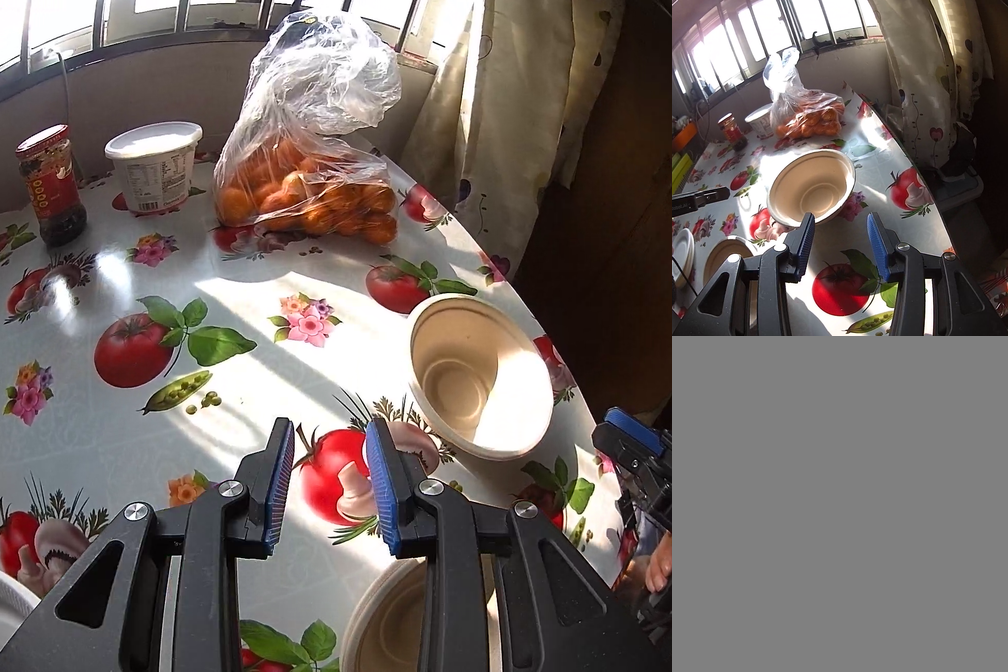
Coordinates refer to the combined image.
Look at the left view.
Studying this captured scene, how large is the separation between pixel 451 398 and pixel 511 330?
0.08 meters

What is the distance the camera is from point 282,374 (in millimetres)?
226

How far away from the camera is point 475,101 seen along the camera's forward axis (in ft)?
1.18

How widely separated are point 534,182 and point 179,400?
1.837 ft

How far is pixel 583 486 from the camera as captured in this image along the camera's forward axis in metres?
0.21

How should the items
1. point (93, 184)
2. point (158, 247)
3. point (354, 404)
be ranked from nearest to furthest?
point (354, 404) → point (158, 247) → point (93, 184)

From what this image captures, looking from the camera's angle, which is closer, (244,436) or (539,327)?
(244,436)

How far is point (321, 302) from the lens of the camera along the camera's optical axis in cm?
27.6

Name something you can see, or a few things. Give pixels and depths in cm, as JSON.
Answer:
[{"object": "desk", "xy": [236, 290], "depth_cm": 26.3}, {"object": "beige bowl", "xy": [478, 378], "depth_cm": 25.2}]

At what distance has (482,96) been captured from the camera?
0.35m

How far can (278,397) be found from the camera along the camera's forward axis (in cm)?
21.4

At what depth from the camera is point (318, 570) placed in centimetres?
15.0

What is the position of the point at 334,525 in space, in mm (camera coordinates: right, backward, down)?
(0, -170, 116)

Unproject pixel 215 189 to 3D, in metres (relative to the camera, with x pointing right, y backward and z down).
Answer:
(-0.118, -0.275, -0.146)

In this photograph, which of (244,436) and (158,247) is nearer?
(244,436)

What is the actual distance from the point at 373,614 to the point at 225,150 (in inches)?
14.46

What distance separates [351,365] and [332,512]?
0.11m

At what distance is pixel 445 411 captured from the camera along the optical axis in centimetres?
22.8
